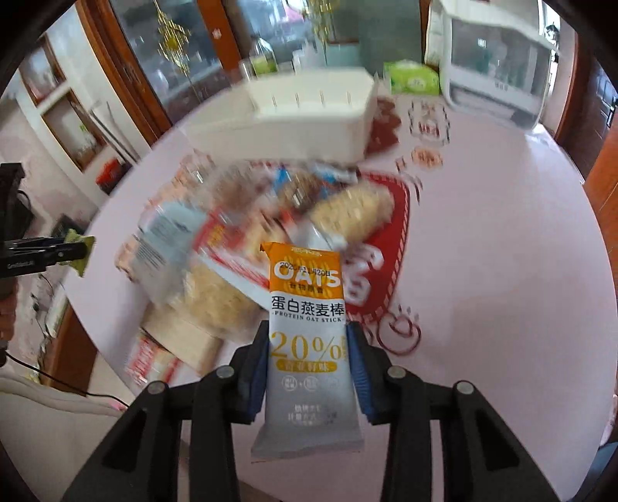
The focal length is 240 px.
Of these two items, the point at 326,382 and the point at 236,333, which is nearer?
the point at 326,382

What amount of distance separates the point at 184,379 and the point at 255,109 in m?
0.573

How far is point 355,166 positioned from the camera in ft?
1.006

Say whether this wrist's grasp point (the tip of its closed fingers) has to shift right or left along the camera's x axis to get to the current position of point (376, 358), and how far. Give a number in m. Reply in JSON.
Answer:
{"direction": "right", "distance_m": 0.025}

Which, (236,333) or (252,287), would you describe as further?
(236,333)

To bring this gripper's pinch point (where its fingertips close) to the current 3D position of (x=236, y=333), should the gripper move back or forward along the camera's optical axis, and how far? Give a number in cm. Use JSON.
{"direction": "forward", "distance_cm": 8.3}

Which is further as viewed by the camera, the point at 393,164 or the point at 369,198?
the point at 393,164

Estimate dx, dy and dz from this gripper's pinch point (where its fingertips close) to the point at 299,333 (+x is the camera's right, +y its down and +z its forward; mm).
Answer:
(-6, -5, -23)

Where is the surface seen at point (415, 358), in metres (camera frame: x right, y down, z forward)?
(0.092, 0.081, 0.181)

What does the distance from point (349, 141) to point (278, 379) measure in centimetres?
28.1

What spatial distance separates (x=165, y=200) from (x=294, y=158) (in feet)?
0.821

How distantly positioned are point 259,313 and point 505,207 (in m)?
0.343

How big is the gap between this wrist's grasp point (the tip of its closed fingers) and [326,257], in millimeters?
42

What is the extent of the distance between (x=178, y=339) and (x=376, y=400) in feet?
0.727

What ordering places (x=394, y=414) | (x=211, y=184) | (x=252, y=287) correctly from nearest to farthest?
(x=394, y=414)
(x=252, y=287)
(x=211, y=184)

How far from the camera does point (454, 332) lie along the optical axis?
18.3cm

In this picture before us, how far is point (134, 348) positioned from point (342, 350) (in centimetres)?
27.2

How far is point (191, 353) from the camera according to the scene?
0.675 ft

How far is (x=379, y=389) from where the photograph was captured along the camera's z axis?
7.0cm

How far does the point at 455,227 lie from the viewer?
235 millimetres

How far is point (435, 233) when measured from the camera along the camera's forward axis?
23.6 cm

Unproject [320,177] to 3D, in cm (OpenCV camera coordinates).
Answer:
(1.2, -10.5, 26.5)

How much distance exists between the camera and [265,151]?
1.073ft

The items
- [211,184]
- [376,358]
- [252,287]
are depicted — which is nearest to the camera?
[376,358]

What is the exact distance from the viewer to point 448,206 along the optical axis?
0.823 ft

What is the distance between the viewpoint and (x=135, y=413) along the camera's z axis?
0.048 m

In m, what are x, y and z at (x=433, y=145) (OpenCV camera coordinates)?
(0.205, -0.200, 0.314)
